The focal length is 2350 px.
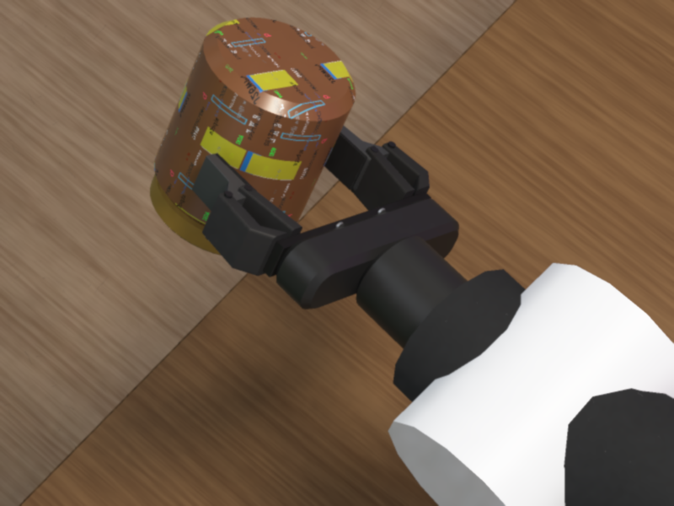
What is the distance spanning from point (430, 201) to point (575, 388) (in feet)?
0.578

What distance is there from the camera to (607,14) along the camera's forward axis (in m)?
1.561

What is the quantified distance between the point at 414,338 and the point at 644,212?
0.356 metres

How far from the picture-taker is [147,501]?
4.716 feet

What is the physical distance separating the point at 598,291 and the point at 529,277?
0.320 meters

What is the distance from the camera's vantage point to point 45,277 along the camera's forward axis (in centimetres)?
232.4

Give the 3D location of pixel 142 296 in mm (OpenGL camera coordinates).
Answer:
(-191, -43, -2307)

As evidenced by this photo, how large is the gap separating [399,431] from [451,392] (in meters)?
0.039

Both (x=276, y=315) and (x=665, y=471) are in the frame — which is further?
(x=276, y=315)

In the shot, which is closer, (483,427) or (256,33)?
(483,427)

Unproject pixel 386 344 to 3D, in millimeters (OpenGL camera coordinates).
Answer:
(31, -57, -1470)

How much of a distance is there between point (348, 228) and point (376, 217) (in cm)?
2.4

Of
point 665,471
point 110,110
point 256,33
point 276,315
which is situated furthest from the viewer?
point 110,110

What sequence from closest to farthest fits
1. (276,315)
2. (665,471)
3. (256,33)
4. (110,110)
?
1. (665,471)
2. (256,33)
3. (276,315)
4. (110,110)

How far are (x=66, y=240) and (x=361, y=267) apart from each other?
115.7 centimetres

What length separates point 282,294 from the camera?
1.491 meters

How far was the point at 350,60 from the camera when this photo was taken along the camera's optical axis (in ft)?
7.890

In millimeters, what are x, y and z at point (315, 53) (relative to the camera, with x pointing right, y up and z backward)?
(-12, 108, -1274)

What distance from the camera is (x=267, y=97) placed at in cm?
122.5

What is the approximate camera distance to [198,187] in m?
1.246

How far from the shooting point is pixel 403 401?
145.3 cm

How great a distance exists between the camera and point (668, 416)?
1.132 metres

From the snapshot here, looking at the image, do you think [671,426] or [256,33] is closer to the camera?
[671,426]
